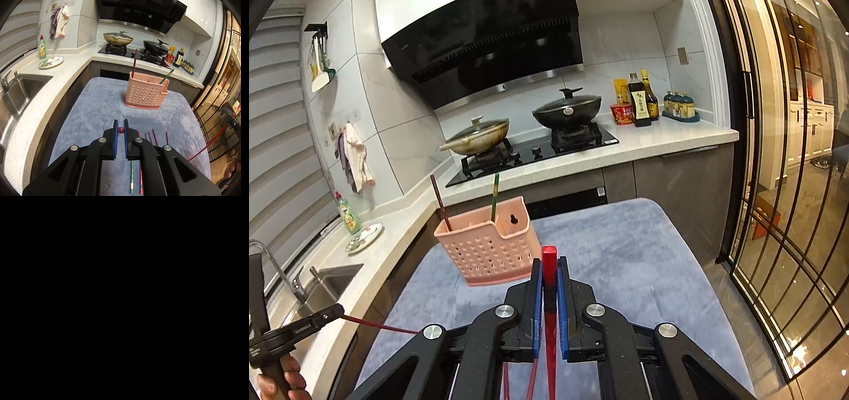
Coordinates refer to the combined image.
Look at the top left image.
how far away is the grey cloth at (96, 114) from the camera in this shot 36.1 cm.
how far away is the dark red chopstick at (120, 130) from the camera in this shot 12.7 cm.
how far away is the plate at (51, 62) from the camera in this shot 49.1 cm.
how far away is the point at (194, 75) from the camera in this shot 97.8 cm.
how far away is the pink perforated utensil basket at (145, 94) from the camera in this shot 37.5 cm.
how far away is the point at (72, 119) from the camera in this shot 31.9 cm.
